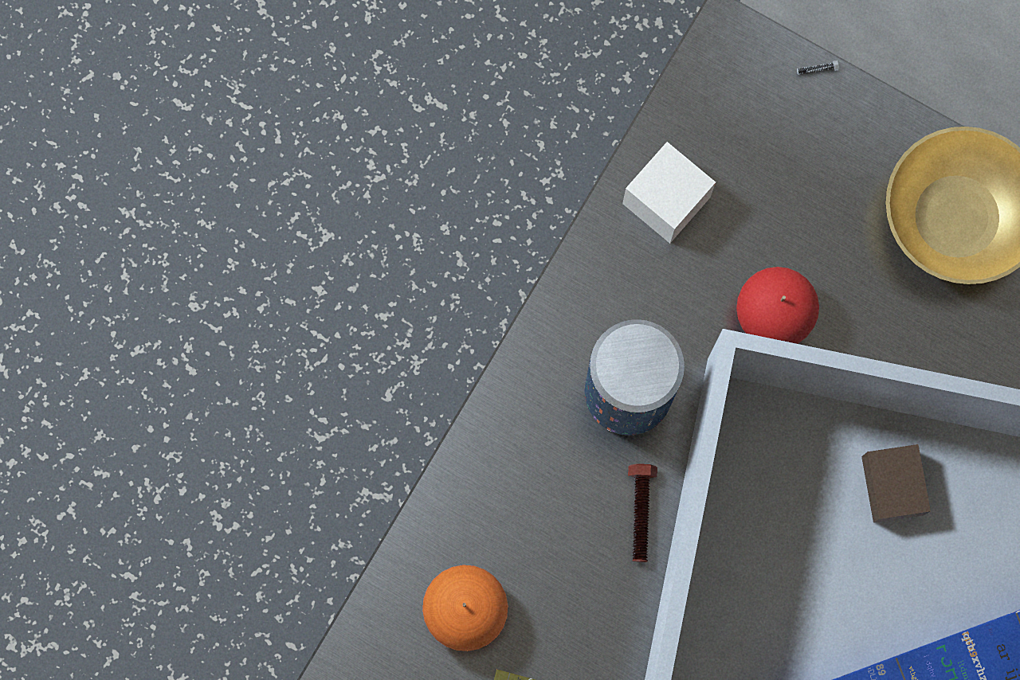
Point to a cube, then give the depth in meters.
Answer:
[668, 192], 1.649 meters

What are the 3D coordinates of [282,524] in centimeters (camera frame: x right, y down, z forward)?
(-23.9, 19.4, 233.2)

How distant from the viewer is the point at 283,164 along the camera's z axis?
2.403 meters

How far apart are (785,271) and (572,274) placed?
16.3 cm

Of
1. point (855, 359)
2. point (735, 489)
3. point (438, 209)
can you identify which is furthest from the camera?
point (438, 209)

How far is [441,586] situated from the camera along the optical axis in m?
1.593

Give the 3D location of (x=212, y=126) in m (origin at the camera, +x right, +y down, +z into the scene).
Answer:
(-0.323, -0.232, 2.411)

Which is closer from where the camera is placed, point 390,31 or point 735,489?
point 735,489

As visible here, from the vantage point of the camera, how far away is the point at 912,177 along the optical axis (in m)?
1.683

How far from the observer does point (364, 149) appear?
2.406m

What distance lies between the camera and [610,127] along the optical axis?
241.1cm

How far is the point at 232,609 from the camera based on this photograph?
7.597 ft

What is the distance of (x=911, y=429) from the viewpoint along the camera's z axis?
1.661 m

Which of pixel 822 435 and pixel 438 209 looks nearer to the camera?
pixel 822 435

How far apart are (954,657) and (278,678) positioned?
2.964ft

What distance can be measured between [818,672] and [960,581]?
125mm

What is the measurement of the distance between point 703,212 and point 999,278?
0.745 ft

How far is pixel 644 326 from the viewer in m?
1.554
